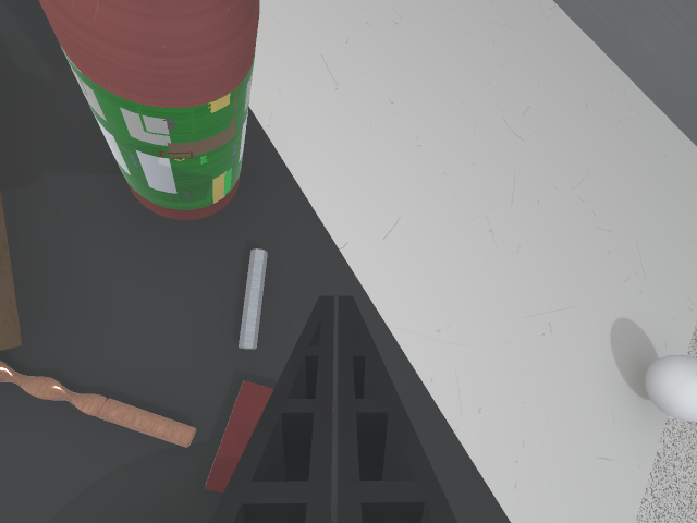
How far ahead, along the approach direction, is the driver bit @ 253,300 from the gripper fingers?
7.5 cm
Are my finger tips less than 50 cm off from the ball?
Yes
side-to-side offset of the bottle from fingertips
Left by 4.8 cm
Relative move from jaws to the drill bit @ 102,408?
Left by 10.1 cm, then down by 6.5 cm, then forward by 2.9 cm
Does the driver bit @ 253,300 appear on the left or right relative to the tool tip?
Left
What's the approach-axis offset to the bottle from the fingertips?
2.8 cm
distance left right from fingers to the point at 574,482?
Right by 14.6 cm
